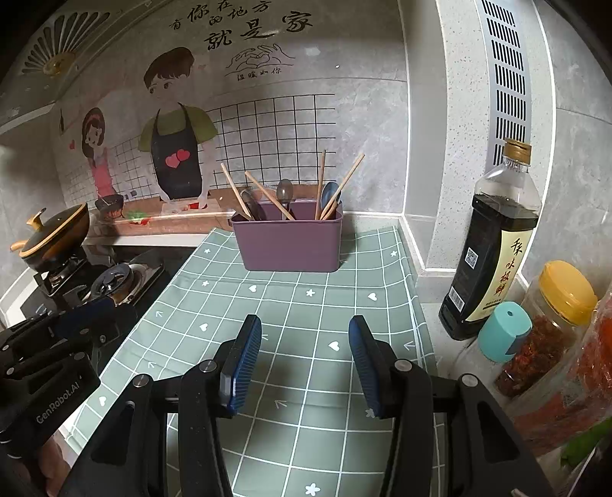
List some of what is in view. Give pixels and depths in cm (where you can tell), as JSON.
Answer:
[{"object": "purple holder", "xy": [286, 245], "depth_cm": 39.8}, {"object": "chopsticks", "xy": [267, 195]}, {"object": "checked cloth", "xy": [306, 306], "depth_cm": 35.6}]

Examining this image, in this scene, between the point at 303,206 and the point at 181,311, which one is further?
the point at 303,206

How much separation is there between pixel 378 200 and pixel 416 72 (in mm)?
282

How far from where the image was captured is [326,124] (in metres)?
0.405

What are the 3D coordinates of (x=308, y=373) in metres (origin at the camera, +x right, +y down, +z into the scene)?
(0.005, 0.138, 0.261)

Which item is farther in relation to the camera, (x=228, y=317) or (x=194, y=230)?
(x=194, y=230)

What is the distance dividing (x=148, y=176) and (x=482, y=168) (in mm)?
748

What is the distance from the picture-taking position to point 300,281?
16.09 inches

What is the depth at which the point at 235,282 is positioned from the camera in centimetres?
41.6

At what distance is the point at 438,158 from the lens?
255 mm

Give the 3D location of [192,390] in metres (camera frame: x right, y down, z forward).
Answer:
(-0.036, 0.043, 0.062)

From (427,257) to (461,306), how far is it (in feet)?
0.313

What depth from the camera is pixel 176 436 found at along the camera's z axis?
182mm

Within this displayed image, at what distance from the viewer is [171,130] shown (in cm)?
44.8

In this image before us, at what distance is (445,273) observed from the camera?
31.1 centimetres

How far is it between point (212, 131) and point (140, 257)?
0.320m

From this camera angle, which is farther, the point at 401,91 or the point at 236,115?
the point at 236,115

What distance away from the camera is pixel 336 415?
211 mm
